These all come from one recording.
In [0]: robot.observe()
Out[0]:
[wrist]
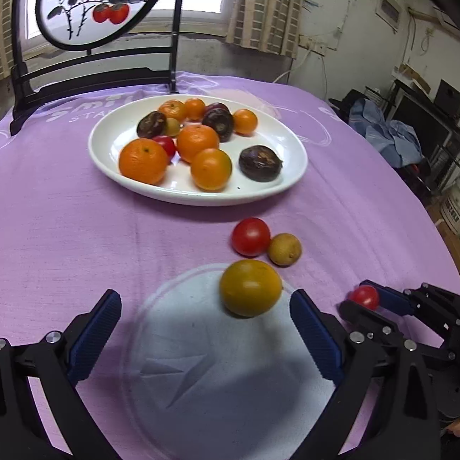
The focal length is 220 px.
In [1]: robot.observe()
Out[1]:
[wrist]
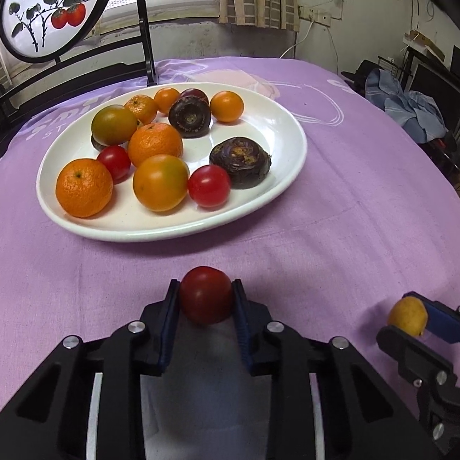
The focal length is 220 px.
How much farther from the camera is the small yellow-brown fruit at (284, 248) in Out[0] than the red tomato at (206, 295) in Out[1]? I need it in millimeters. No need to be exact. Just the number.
54

